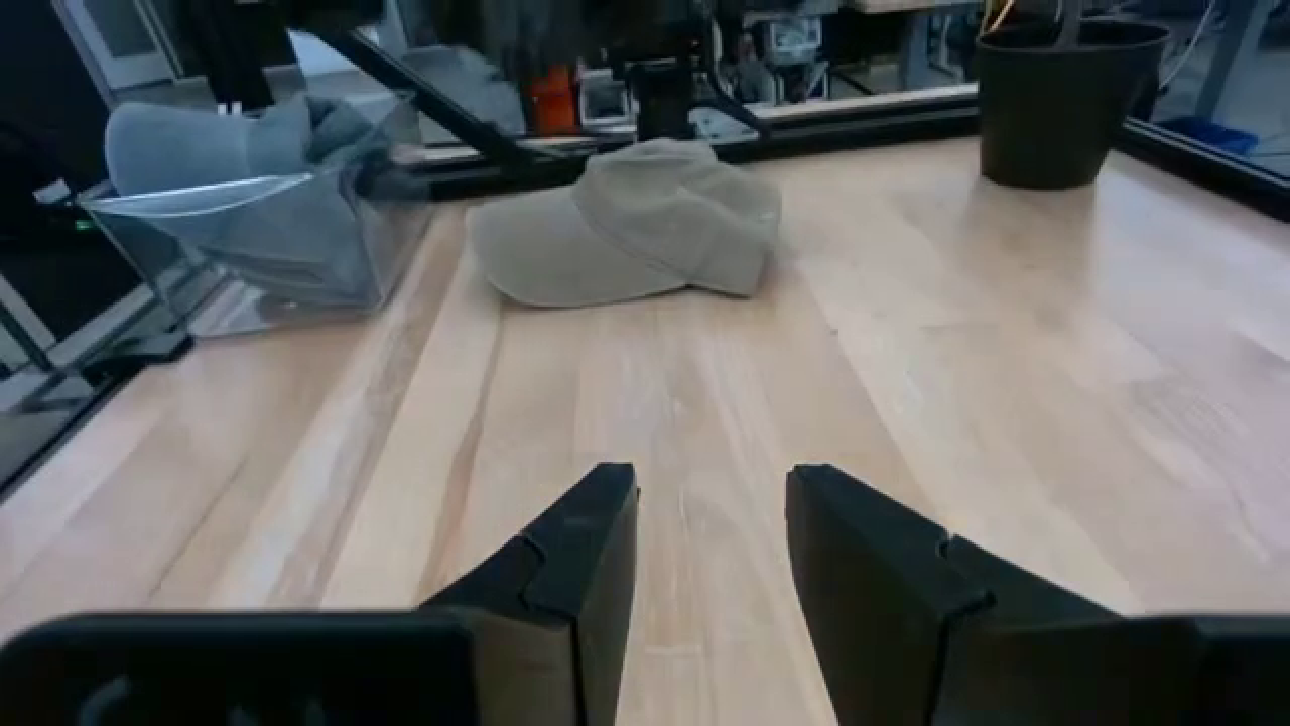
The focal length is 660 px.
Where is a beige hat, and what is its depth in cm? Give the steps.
Position in the image: (660, 224)
Opposite edges: (468, 232), (778, 213)
Size in pixels = √((778 − 468)² + (232 − 213)²) = 311 px
Physical size ≈ 19.8 cm
Depth = focal length × physical size / size in pixels = 660 × 19.8 / 311 = 42.0 cm
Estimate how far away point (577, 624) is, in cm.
5.8
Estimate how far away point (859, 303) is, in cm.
37.7
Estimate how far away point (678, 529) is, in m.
0.254
